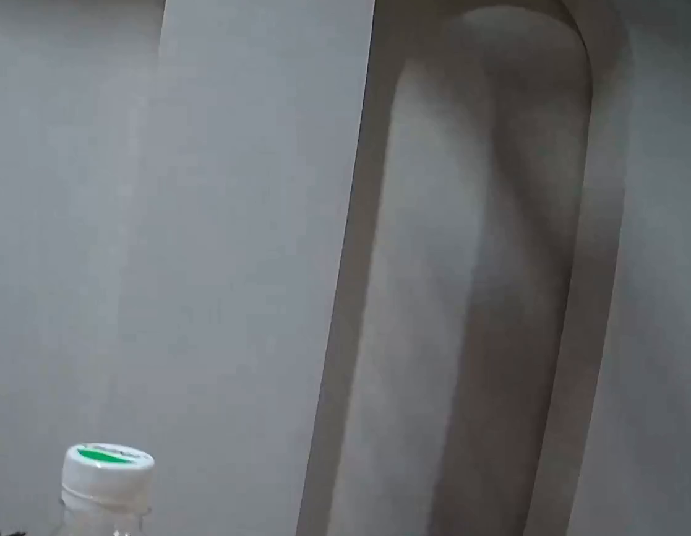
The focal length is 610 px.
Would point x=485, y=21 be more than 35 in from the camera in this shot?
yes
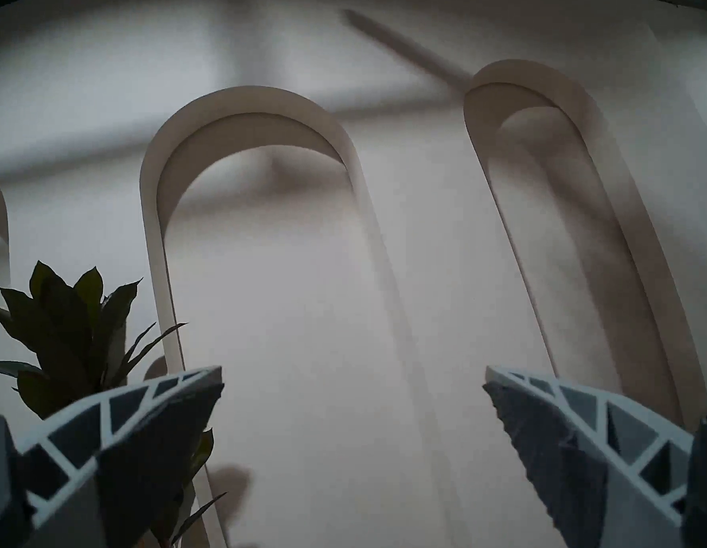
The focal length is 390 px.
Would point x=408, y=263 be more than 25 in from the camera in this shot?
yes
